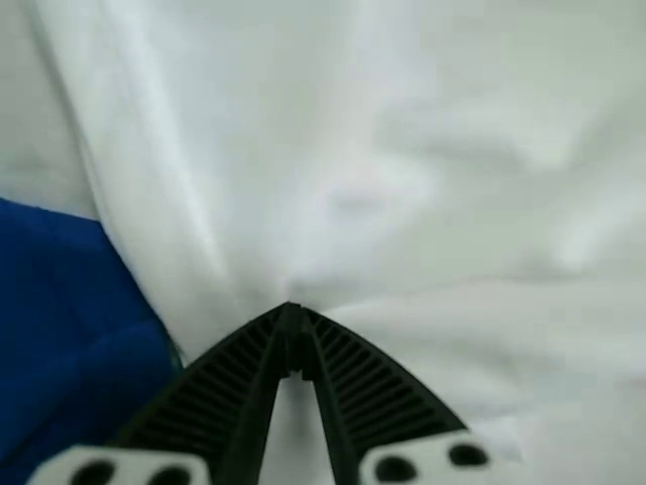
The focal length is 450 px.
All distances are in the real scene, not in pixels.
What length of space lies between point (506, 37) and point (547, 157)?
3.0cm

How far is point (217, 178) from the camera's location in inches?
4.67

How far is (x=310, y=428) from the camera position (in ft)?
0.43

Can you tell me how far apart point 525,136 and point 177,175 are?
88mm

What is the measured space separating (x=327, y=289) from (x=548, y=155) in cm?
6.5

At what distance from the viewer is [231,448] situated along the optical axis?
0.08 meters

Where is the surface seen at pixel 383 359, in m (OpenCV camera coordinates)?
(0.013, 0.026, 0.102)

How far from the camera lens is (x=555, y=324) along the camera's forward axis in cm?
12.0

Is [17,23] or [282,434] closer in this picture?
[17,23]

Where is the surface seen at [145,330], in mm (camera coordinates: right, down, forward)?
(-49, 24, 126)

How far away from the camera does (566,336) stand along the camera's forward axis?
4.73 inches

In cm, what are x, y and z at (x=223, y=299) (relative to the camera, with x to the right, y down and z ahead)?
(-2.7, 1.6, 12.4)

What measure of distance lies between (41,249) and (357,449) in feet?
0.30

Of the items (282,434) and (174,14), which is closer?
(174,14)

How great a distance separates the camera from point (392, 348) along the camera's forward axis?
126 mm

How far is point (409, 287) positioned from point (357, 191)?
0.096 ft

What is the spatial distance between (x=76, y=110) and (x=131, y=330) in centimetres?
5.9

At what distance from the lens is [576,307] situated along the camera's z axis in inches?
4.68

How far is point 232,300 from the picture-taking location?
0.12 metres

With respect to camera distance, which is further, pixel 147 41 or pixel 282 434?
pixel 282 434

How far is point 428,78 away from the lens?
0.364 feet
